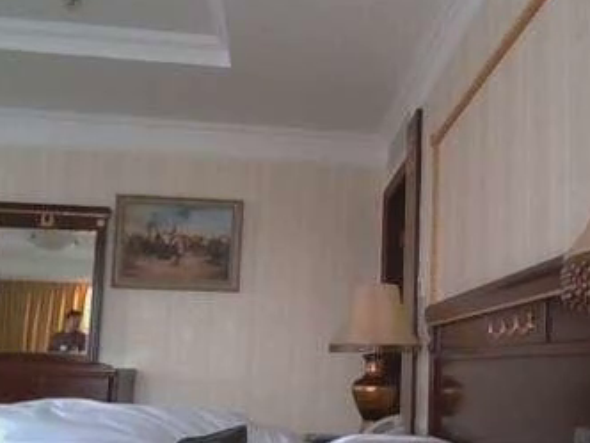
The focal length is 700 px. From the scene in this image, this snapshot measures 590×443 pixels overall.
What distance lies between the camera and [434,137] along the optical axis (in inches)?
124.20

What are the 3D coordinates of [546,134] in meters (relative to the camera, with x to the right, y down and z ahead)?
(0.672, -0.234, 1.818)

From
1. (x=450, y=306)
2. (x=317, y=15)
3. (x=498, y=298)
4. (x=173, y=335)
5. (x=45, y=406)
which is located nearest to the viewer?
(x=45, y=406)

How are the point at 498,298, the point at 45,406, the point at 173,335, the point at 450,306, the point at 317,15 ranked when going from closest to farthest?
the point at 45,406 → the point at 498,298 → the point at 450,306 → the point at 317,15 → the point at 173,335

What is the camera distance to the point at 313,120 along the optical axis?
4551 millimetres

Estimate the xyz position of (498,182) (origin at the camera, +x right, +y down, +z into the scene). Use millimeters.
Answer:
(663, -128, 2225)

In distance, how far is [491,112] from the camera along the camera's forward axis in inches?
92.93

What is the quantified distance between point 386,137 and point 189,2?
5.623 feet

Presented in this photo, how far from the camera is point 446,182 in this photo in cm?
292.8

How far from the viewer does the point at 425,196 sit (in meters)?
3.33

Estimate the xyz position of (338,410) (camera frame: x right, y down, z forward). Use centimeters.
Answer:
(28.3, 121.9, 442.3)

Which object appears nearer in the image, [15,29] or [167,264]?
[15,29]

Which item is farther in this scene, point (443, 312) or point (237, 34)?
point (237, 34)

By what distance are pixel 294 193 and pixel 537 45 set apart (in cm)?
286.3

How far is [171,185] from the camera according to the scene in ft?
15.41

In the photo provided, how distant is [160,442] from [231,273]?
9.315ft

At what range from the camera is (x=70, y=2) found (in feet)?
11.68

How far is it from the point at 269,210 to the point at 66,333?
4.851 feet

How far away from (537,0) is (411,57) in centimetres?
166.9

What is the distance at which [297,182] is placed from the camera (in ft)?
15.51

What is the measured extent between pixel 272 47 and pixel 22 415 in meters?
2.51

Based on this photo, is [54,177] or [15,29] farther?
[54,177]

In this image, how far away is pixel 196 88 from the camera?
4186 millimetres
